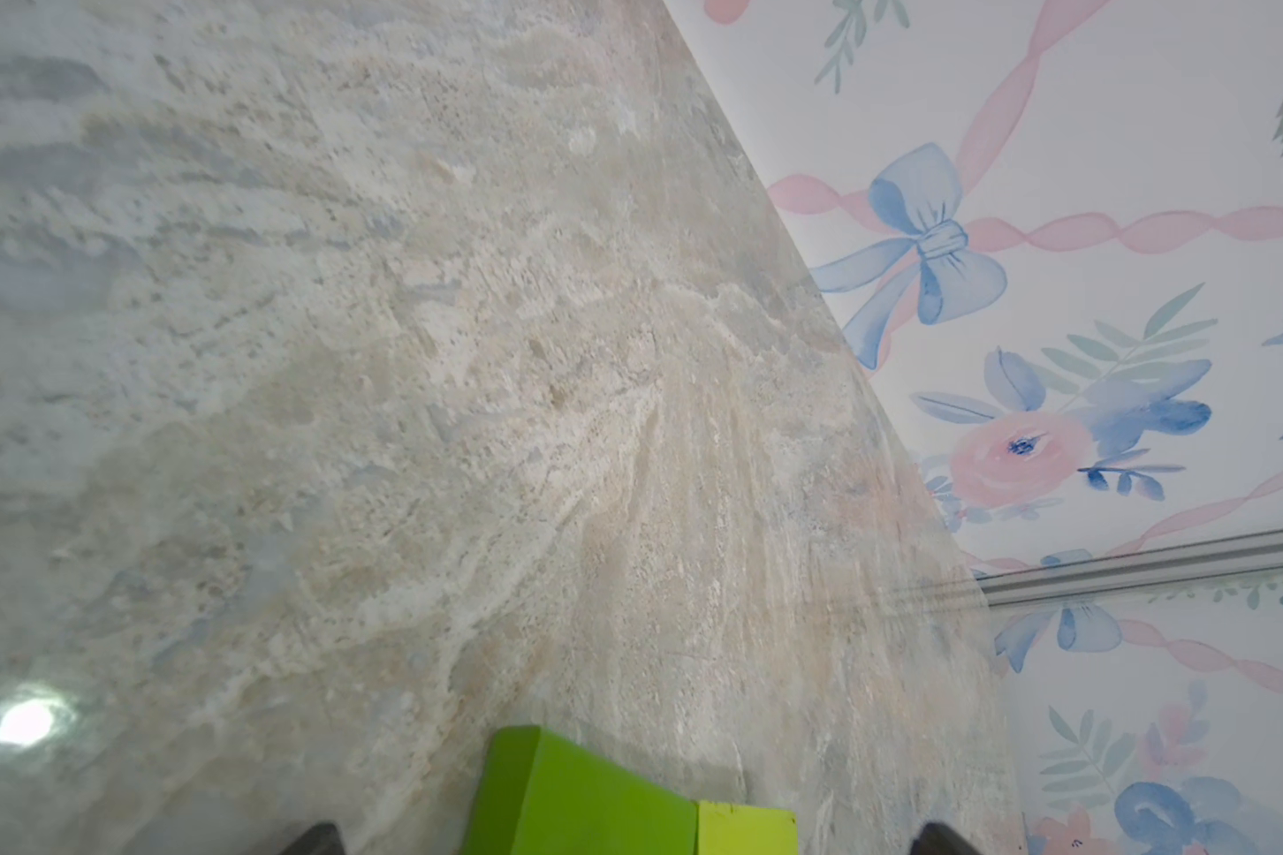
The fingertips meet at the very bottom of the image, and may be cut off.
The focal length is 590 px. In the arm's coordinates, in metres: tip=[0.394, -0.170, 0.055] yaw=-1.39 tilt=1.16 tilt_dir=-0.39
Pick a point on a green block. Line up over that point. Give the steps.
Green block: at (576, 848)
Where the gripper would land: (517, 838)
Offset right in the picture: about 0.016 m
Offset up in the picture: about -0.002 m
Picture right, in the arm's axes = (cos(yaw), sin(yaw)) = (cos(-1.39), sin(-1.39)) = (0.180, -0.984)
Picture up, in the arm's axes = (-sin(yaw), cos(yaw)) = (0.984, 0.180)
Move = offset right * picture right + offset up * picture up = 0.016 * (0.180, -0.984) + (-0.002) * (0.984, 0.180) = (0.001, -0.016) m
Goal = tip + move = (0.394, -0.170) + (0.001, -0.016) = (0.395, -0.186) m
Length of the move = sqrt(0.001^2 + (-0.016)^2) = 0.016 m
Lined up already (within 0.02 m)? 0.016 < 0.02, so yes
